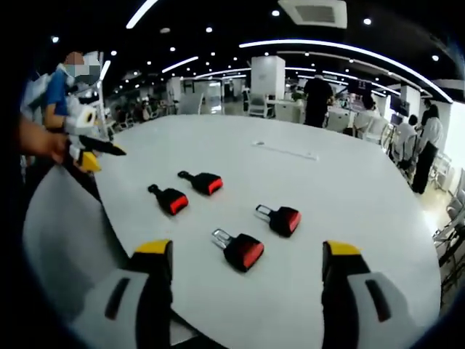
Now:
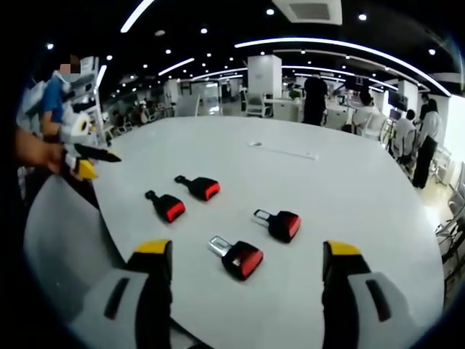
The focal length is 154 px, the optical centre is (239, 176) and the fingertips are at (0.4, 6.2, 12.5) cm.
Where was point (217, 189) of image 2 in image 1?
[220, 184]
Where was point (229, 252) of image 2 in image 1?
[231, 245]
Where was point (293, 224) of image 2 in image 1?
[293, 219]
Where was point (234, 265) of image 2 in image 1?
[236, 257]
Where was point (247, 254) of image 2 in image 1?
[248, 246]
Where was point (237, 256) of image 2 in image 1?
[238, 248]
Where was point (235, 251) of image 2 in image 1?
[236, 243]
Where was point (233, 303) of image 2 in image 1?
[235, 294]
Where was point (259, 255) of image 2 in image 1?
[260, 248]
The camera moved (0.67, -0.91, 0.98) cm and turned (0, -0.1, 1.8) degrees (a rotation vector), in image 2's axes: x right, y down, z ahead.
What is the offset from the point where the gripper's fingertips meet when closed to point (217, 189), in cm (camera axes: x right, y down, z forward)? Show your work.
In image 1: (220, 184)
Lens distortion: small
Corrected for the turn = (220, 184) rotated by (0, 0.1, -1.8) degrees = (221, 185)
Parallax in x = 221 - 217 = 4 px, too small to triangulate
Depth ≈ 36.3 cm
Right of the camera = (x - centre x) × depth / focal length = (217 - 239) × 36.3 / 154 = -5.2 cm
Down from the camera = (y - centre y) × depth / focal length = (189 - 176) × 36.3 / 154 = 3.1 cm
From the fingertips = (right, down, depth) - fingertips = (-5.2, 3.1, 36.3) - (0.4, 6.2, 12.5) = (-5.6, -3.1, 23.8) cm
Would the fingertips close on that exact spot? no
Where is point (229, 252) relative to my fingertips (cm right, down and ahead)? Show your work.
In image 1: (231, 245)
Lens distortion: small
Corrected for the turn = (231, 245) rotated by (0, 0.1, -1.8) degrees = (233, 245)
Parallax in y = 245 - 252 = -7 px, too small to triangulate
Depth ≈ 20.8 cm
Right of the camera ≈ -1.3 cm
Down from the camera ≈ 11.2 cm
From the fingertips = (right, down, depth) - fingertips = (-1.3, 11.2, 20.8) - (0.4, 6.2, 12.5) = (-1.7, 5.0, 8.3) cm
Would the fingertips close on that exact spot? no
